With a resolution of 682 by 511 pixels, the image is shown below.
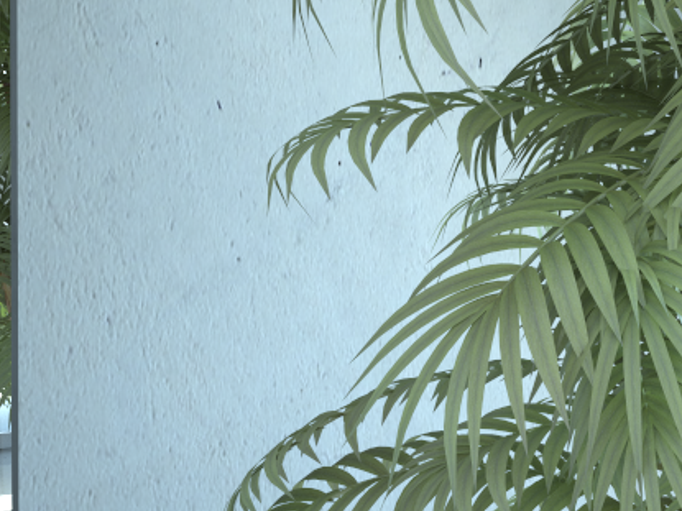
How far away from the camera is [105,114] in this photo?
204 centimetres

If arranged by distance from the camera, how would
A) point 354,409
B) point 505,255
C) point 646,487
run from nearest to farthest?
point 646,487 < point 354,409 < point 505,255

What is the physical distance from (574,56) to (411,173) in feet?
2.53

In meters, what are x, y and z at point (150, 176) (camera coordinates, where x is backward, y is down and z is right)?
(-2.08, -0.11, -0.27)

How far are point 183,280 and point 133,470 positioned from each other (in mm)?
270

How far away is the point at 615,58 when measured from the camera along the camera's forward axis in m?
1.31

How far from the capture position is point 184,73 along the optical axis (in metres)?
2.09

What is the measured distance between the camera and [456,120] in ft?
7.59

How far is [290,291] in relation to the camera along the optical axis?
219cm

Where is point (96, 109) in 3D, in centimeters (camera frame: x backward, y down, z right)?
(-204, -20, -33)

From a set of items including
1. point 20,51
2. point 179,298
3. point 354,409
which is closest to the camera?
point 354,409

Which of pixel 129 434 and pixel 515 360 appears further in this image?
pixel 129 434

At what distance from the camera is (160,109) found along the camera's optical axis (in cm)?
208

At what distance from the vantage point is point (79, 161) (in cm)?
203

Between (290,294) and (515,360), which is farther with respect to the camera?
(290,294)

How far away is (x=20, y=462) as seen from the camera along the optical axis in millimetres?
2017

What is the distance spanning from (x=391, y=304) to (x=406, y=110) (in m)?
1.17

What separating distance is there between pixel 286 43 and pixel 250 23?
64 mm

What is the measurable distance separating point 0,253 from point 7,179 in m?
0.10

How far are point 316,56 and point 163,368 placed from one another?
51 cm

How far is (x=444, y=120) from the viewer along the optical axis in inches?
90.7

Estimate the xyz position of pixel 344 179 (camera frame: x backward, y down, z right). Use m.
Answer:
(-2.22, -0.12, 0.01)
